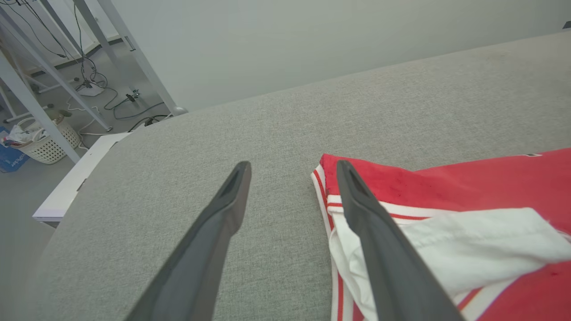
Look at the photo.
[request] Say whether the laundry basket at pixel (44, 142) sits closer to the lens than the spot at (127, 192) does.
[reply] no
[request] The spot at (270, 225) to the laundry basket at pixel (44, 142), how far? Reply in plain English.
[reply] About 140.0 cm apart.
[request] In this picture, how far from the camera is the spot at (77, 74)? Reply in plain English.
[reply] About 179.8 cm.
[request] For this image, determine the depth of the spot at (509, 231). Reply in plain English.
[reply] 13.1 cm or so.
[request] I'd like the distance from the camera to the spot at (337, 67). Reply in plain English.
[reply] It's 58.8 cm away.
